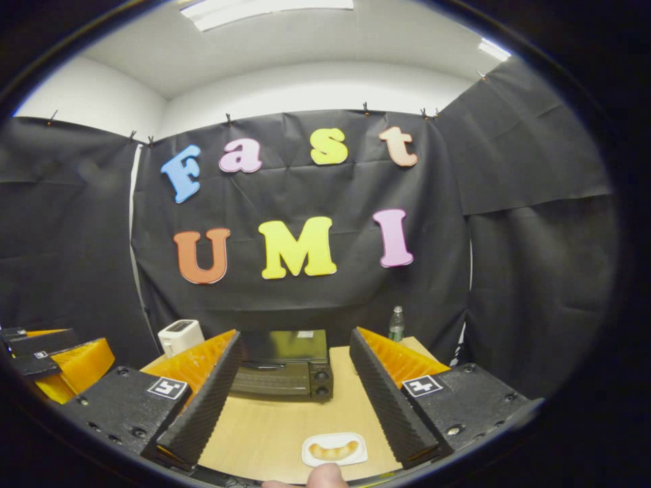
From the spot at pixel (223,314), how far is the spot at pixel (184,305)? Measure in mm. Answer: 226 millimetres
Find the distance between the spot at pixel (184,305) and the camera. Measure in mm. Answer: 899 millimetres
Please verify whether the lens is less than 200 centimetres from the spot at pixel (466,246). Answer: yep
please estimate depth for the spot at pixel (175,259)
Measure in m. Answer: 0.93 metres
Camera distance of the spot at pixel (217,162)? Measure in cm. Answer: 97 centimetres
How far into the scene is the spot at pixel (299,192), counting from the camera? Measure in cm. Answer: 104 centimetres
